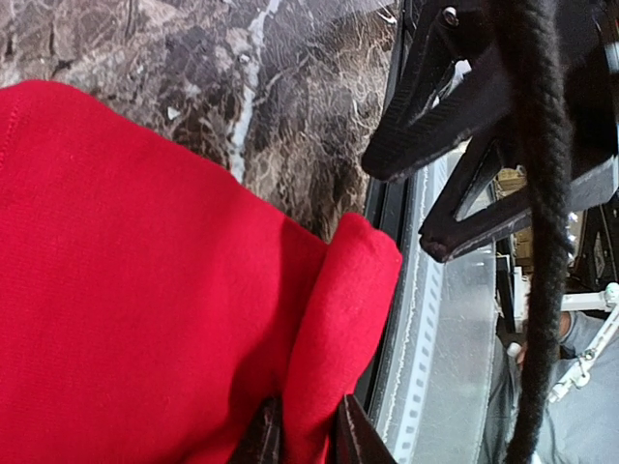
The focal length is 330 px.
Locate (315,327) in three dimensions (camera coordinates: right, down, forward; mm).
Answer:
(4, 25, 86)

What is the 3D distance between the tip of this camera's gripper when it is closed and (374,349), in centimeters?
2.6

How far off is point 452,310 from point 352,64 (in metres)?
0.218

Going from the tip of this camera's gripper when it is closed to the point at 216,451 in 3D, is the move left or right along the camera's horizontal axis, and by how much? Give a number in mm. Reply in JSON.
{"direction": "left", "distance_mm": 26}

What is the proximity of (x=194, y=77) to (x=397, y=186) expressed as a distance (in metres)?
0.145

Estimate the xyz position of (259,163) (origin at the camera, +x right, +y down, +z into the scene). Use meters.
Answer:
(-0.014, -0.023, 0.109)

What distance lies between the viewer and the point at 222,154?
97 mm

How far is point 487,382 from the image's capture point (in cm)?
46.8

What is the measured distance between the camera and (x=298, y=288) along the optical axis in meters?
0.105

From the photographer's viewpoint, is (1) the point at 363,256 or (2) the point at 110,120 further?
(1) the point at 363,256

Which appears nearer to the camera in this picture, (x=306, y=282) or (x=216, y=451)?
(x=216, y=451)

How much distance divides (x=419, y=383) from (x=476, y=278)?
242mm

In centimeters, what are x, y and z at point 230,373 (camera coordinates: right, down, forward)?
(-1.9, 3.7, 8.1)

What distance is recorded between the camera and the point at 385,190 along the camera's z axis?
188mm

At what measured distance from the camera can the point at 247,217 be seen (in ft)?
0.304

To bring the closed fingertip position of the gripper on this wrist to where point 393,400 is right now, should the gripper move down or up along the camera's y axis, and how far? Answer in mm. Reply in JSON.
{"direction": "down", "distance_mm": 39}

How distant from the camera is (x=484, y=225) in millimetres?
97

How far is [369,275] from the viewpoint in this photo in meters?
0.093

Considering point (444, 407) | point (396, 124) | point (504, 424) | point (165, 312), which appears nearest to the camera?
point (165, 312)

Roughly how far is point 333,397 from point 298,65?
0.424 feet

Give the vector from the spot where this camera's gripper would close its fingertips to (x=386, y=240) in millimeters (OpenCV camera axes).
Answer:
(23, -50, 7)

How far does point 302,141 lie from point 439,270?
0.174 meters

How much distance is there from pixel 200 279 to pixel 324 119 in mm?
98

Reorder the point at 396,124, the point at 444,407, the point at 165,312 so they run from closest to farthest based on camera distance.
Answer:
1. the point at 165,312
2. the point at 396,124
3. the point at 444,407

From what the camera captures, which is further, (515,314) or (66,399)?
(515,314)

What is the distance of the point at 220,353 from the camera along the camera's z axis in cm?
7.9

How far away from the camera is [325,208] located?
13.6 centimetres
